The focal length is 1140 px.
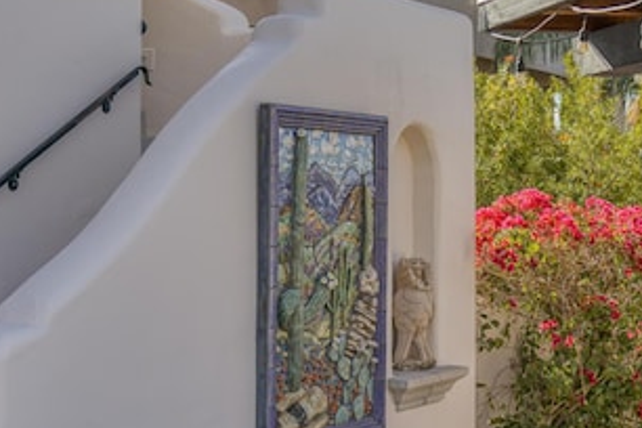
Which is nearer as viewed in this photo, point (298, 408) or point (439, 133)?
point (298, 408)

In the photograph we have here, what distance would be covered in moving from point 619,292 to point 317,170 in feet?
9.31

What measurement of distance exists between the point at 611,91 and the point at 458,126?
9.69 m

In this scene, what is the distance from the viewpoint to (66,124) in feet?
19.8

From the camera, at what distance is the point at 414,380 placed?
6.18 meters

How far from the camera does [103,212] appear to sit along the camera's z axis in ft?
15.1

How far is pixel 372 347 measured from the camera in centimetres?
599

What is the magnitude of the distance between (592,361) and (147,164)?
3.82 m

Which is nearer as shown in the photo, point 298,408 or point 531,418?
point 298,408

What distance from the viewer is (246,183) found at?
5.17 m

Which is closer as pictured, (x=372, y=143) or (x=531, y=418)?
(x=372, y=143)

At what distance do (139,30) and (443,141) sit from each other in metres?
1.91

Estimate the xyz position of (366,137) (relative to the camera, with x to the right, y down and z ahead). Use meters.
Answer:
(0.23, -0.40, 6.00)

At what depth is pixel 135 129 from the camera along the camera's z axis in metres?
6.64

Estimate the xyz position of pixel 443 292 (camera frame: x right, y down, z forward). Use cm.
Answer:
(72, 46, 671)

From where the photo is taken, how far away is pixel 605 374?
738cm

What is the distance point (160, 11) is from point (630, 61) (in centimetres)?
321

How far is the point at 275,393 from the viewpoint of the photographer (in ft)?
17.3

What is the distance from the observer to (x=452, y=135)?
6920 mm

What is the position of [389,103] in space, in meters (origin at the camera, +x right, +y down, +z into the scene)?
(0.37, -0.60, 6.31)

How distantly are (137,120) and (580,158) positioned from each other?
530cm
